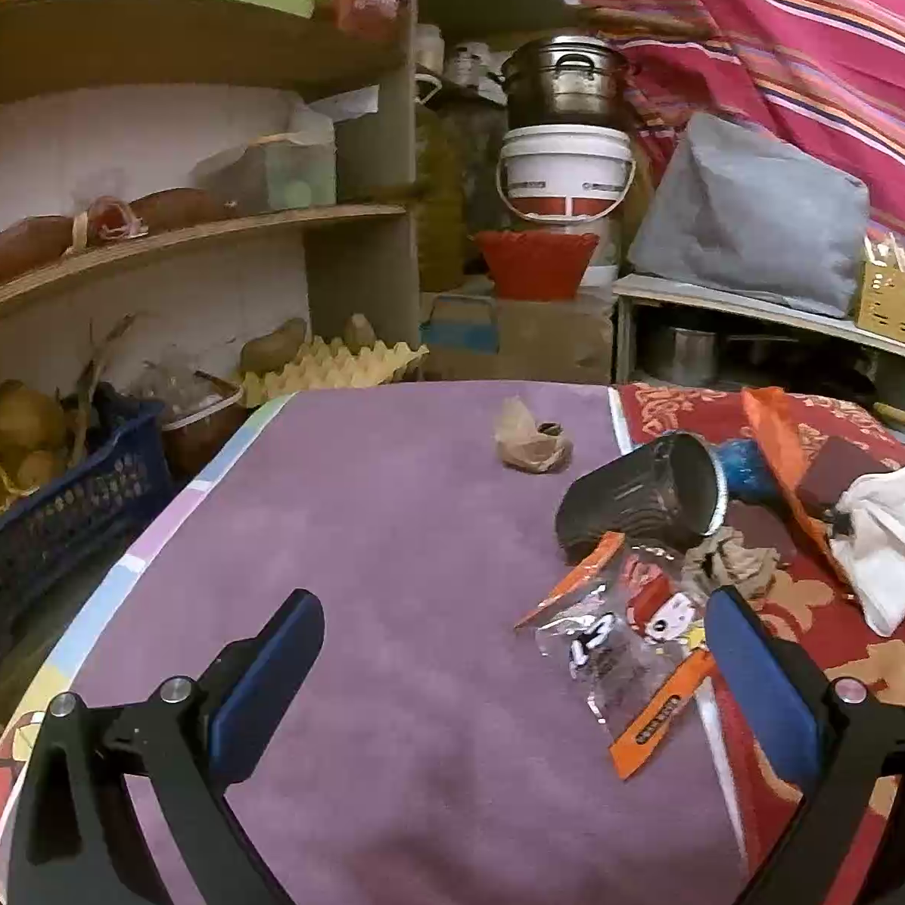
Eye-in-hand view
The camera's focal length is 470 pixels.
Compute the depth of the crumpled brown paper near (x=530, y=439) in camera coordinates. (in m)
0.335 m
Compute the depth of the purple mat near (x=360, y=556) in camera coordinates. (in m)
0.267 m
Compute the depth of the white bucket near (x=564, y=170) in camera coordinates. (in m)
0.844 m
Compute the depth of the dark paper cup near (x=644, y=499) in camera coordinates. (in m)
0.223 m
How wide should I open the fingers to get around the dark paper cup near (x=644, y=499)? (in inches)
2.1 in
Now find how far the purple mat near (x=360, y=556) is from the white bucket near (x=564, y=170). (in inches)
35.7 in
